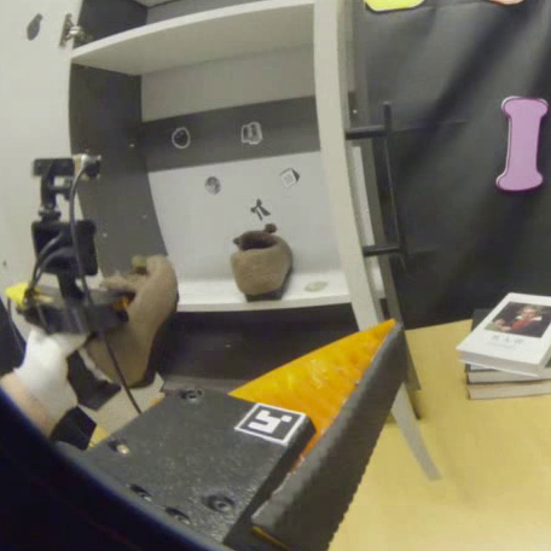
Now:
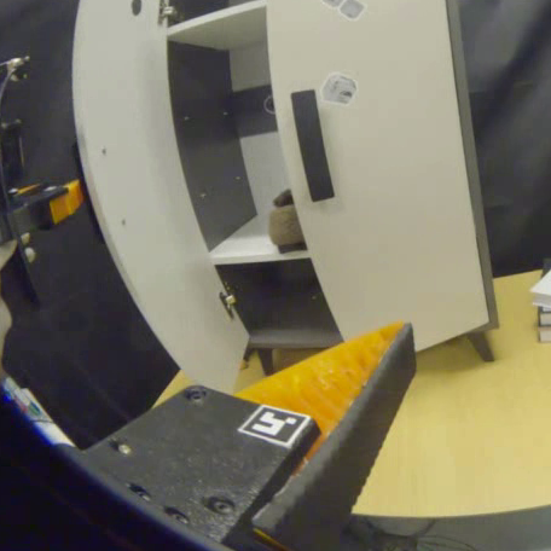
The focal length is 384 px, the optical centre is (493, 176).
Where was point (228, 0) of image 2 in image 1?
[146, 19]
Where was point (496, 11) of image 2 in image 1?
[427, 41]
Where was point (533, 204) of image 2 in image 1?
[462, 250]
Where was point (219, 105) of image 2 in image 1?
[125, 137]
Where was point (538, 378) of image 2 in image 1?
[470, 437]
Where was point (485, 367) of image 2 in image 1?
[414, 425]
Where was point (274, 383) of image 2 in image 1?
on the gripper
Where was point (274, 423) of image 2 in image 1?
on the gripper
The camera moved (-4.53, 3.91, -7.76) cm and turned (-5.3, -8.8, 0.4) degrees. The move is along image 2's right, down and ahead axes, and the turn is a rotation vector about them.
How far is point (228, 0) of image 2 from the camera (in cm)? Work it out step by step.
Same point in image 1: (146, 19)
Lens distortion: too large to triangulate
Estimated depth ≈ 61.5 cm
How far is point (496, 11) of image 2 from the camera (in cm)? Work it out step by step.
Same point in image 1: (427, 41)
Lens distortion: too large to triangulate
Estimated depth ≈ 105.7 cm
